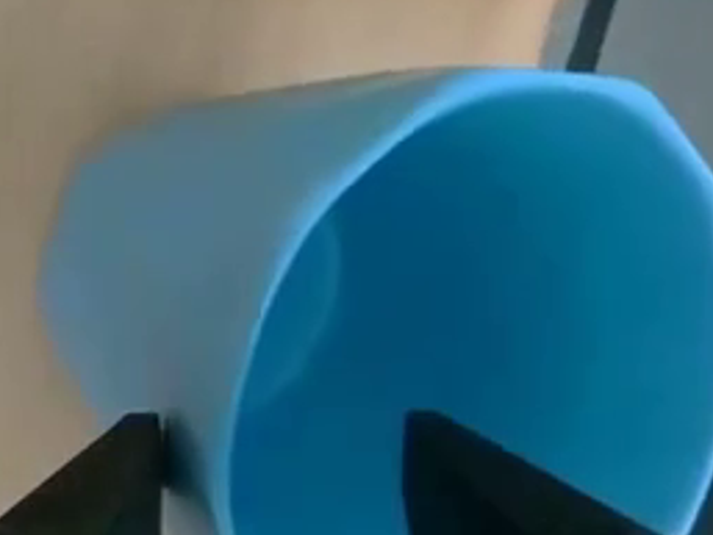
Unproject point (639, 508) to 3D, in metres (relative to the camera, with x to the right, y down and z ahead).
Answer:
(0.042, 0.036, 0.143)

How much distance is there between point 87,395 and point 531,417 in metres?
0.082

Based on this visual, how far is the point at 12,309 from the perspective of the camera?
17.2 cm

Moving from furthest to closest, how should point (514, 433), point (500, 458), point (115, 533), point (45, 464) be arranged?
point (45, 464)
point (514, 433)
point (500, 458)
point (115, 533)

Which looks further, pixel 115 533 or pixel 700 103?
pixel 700 103

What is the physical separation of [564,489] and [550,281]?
0.073 meters

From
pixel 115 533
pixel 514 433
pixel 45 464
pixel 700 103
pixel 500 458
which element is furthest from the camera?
pixel 700 103

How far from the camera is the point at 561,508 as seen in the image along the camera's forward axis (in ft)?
0.269

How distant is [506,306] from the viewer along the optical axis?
0.535 ft

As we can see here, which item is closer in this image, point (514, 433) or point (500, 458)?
point (500, 458)

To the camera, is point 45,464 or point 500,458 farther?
point 45,464

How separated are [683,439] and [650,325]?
0.017 m

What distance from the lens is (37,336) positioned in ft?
0.579

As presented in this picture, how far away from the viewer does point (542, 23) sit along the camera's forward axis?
23.7 cm

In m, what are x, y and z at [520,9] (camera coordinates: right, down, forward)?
(0.039, -0.063, 0.232)

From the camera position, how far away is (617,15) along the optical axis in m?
1.644

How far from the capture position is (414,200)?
0.555ft

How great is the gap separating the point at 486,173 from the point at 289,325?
0.058 metres

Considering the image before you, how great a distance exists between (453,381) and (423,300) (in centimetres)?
1.6

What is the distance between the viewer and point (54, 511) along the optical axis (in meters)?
0.074

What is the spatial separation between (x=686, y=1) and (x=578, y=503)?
1.815m

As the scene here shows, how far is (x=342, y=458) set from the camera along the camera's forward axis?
17.3 centimetres

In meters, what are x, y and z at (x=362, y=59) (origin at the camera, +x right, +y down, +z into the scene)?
(0.000, -0.047, 0.209)
